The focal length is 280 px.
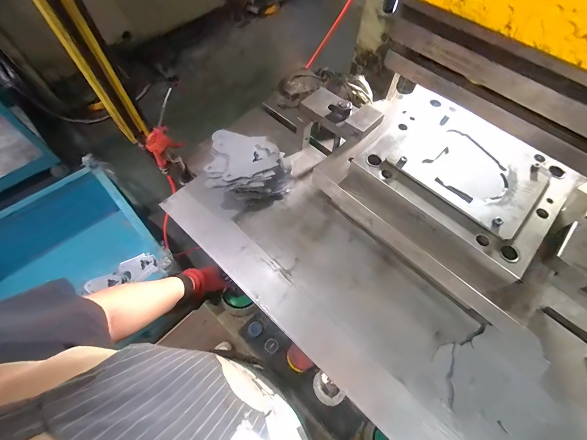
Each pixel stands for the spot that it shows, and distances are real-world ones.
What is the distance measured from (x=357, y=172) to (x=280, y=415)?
0.394 meters

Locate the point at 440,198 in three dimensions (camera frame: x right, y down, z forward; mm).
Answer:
(253, -36, 483)

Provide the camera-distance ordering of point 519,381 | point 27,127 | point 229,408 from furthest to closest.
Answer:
point 27,127 > point 519,381 > point 229,408

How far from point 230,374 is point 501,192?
51.2cm

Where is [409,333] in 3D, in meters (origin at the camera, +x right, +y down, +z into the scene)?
(0.227, 0.222, 0.552)

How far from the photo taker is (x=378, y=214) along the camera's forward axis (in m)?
0.525

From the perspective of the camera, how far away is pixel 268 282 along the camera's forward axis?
0.603 meters

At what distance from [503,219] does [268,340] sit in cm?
49.9

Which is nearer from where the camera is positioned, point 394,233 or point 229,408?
point 229,408

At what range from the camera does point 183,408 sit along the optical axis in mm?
243

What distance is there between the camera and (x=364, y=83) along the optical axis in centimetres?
76.9

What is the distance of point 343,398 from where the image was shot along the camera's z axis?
22.37 inches

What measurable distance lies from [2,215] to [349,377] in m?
1.642

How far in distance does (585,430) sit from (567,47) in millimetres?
661

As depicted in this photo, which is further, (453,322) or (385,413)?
(453,322)

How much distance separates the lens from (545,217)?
473 millimetres

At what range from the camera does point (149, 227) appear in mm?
1628

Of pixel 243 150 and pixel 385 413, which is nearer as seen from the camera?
pixel 385 413

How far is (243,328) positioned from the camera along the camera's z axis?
63.2 centimetres

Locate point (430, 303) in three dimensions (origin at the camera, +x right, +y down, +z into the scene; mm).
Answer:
(282, 173, 580)

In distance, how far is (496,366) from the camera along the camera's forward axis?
1.761 ft

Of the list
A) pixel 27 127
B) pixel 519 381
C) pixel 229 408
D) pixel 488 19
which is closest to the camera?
pixel 488 19

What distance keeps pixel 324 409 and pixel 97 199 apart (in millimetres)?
1470
